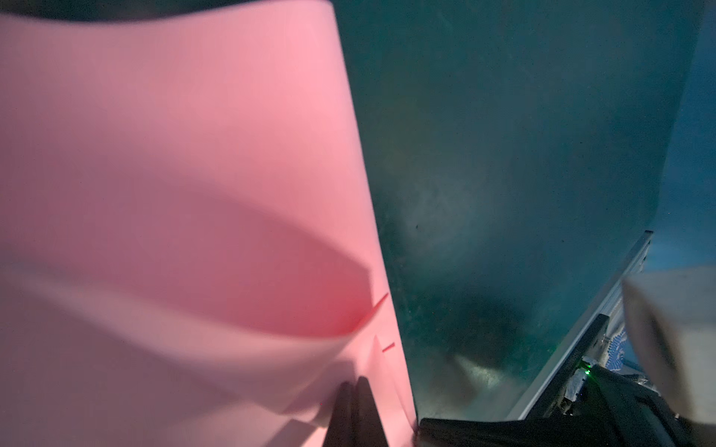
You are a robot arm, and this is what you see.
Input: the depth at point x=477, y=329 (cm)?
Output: 14.4 centimetres
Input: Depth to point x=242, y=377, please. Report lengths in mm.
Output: 69 millimetres
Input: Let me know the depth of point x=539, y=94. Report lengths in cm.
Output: 12.2 centimetres
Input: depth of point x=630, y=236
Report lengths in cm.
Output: 31.9 centimetres
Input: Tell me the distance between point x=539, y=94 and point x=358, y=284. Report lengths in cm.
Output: 12.5 centimetres
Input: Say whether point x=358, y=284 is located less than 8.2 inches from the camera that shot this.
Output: yes
